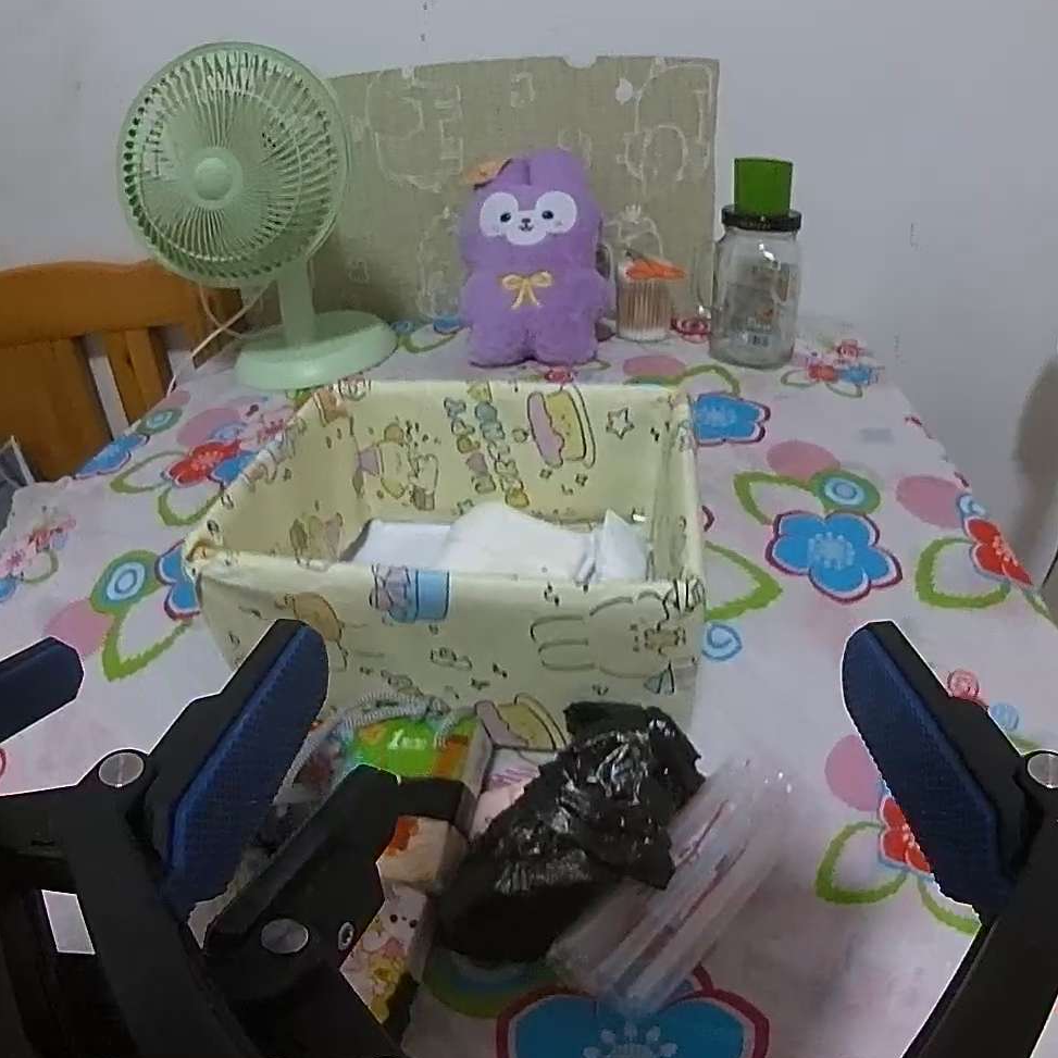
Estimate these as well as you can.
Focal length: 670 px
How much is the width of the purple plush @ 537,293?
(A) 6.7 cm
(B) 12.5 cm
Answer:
(B)
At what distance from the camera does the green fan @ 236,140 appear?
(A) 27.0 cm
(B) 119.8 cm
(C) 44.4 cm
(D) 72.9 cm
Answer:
(C)
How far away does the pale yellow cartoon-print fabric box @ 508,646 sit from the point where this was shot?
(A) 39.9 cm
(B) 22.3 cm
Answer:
(B)
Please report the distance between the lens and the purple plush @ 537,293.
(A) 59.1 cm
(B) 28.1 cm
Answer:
(A)
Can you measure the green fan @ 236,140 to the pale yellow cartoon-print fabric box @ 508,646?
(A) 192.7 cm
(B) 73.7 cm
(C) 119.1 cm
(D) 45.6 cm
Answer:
(D)
